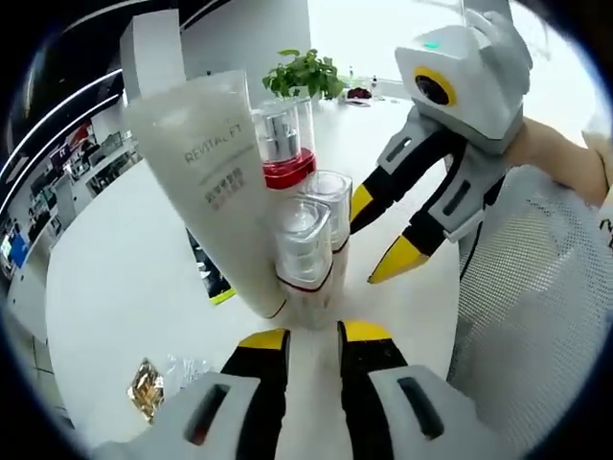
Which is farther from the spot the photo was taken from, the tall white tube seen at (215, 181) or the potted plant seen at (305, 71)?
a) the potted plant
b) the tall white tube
a)
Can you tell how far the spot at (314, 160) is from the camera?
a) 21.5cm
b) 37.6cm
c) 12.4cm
c)
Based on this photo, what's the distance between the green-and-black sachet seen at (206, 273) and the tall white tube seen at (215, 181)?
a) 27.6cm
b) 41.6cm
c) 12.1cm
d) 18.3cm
d)
